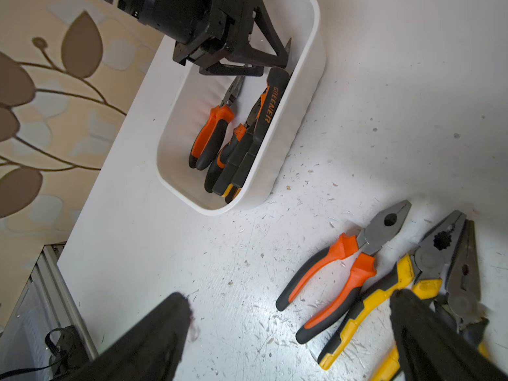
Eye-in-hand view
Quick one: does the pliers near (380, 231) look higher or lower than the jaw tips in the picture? The pliers near (380, 231) is higher in the picture.
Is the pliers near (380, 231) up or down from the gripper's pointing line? Move down.
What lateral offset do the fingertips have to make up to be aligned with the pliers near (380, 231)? Best guess: 8.3cm to the right.
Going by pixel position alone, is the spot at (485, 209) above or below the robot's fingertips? The spot at (485, 209) appears above the robot's fingertips in the photo.
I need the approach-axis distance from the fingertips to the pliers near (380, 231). 9.6cm in the pointing direction.
